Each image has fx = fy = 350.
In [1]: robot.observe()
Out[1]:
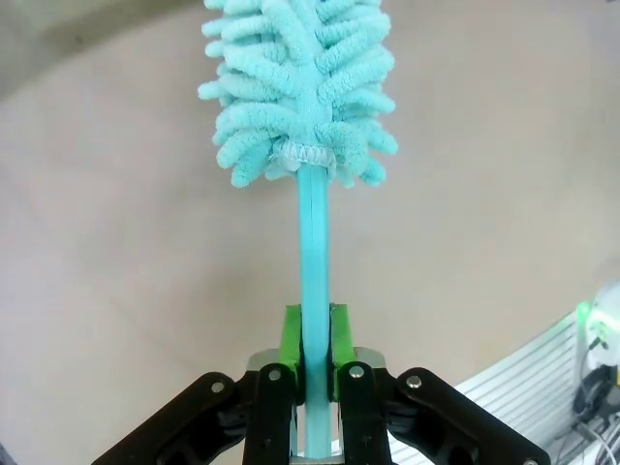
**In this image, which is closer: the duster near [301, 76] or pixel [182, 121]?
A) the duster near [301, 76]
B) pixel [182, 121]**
A

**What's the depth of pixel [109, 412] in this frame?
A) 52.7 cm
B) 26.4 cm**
B

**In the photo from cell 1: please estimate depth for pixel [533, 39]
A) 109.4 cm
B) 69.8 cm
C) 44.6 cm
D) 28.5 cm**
D

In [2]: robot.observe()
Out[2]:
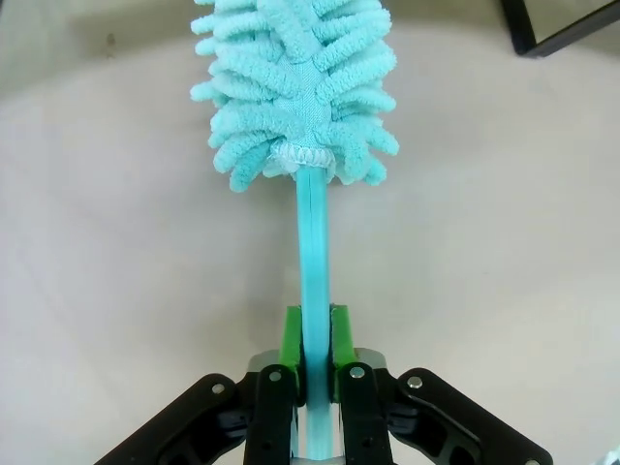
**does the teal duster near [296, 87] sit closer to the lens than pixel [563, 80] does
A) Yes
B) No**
A

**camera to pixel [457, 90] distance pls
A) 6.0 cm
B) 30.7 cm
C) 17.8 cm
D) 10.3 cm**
C

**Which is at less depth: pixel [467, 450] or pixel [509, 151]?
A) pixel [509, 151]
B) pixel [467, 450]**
B

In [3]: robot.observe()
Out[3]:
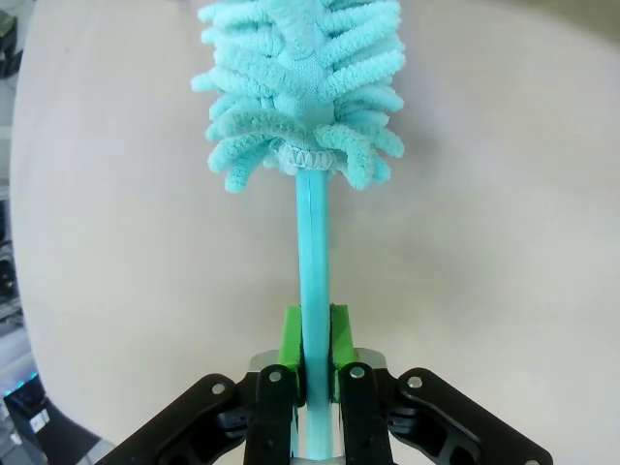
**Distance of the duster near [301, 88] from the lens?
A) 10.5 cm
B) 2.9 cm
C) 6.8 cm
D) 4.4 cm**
A

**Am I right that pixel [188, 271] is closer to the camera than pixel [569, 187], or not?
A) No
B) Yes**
A

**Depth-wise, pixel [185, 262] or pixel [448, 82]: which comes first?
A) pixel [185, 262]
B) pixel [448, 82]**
B

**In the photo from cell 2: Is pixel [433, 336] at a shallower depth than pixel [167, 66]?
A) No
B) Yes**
A

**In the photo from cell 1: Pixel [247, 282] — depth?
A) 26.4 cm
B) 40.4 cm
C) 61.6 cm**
A

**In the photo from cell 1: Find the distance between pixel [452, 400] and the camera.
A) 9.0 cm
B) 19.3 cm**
A

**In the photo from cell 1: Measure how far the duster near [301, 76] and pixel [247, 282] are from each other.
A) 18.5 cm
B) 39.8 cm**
A

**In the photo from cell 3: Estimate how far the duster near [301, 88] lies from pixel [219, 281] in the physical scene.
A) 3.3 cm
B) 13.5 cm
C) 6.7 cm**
B

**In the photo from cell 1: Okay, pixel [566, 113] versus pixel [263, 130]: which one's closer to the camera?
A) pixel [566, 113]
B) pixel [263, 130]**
B

